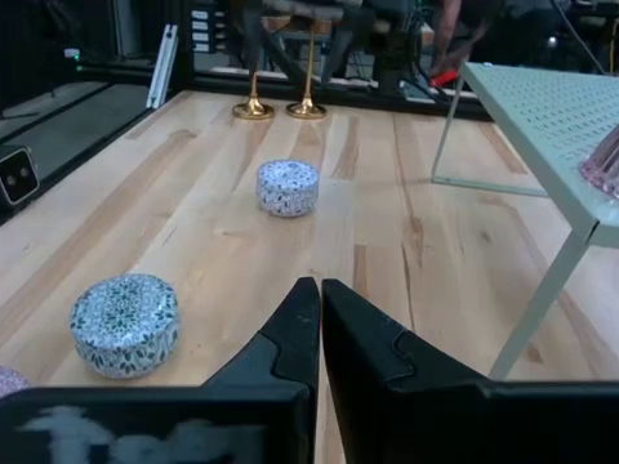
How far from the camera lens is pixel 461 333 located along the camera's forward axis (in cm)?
30.4

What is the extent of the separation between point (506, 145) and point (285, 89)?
0.362 m

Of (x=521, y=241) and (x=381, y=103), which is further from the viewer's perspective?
(x=381, y=103)

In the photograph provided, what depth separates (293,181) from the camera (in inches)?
15.51

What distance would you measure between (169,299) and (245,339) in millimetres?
61

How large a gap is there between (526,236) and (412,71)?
0.395 meters

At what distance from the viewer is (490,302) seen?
335 mm

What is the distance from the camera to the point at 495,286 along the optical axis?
0.350m

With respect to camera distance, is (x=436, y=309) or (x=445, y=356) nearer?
(x=445, y=356)

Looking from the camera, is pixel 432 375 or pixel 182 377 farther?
pixel 182 377

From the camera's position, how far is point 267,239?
378 mm

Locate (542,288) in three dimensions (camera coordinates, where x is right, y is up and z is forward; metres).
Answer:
(0.117, -0.028, 0.215)

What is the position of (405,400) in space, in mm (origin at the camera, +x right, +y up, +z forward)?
(13, -22, 56)

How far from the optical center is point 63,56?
28.86 inches

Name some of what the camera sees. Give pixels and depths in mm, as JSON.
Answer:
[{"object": "teal tin", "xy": [125, 324], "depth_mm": 231}]

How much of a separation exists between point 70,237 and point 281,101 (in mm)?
458

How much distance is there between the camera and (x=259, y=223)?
1.301 ft

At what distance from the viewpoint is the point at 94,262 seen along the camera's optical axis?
1.080 ft
